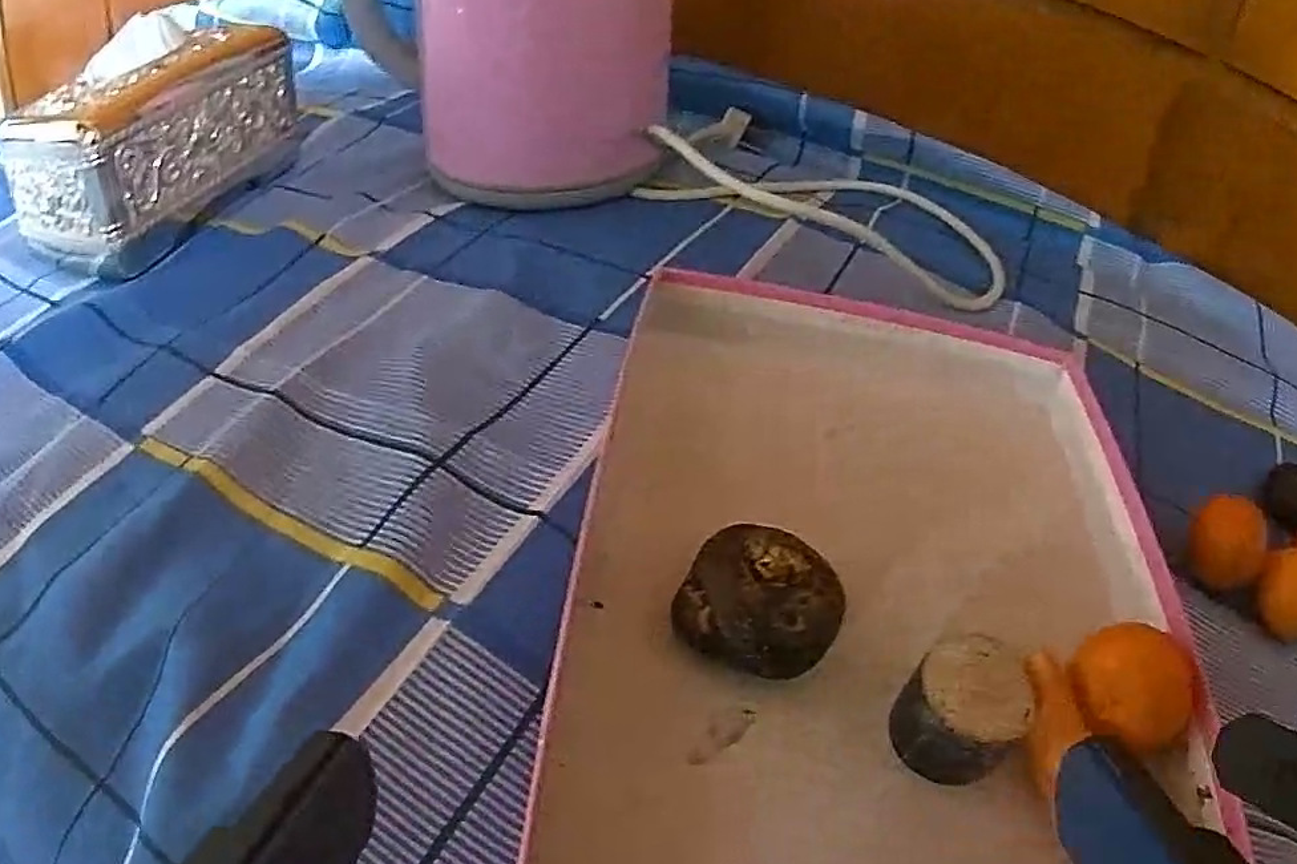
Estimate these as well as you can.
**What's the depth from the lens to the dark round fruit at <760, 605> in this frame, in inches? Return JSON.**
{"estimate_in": 8.7}

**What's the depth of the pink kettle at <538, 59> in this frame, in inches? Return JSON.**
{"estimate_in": 14.6}

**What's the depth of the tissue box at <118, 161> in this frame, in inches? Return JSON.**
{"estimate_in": 12.3}

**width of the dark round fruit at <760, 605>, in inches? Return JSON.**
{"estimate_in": 1.8}

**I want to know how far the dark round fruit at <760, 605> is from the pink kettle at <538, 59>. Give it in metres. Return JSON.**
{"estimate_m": 0.312}

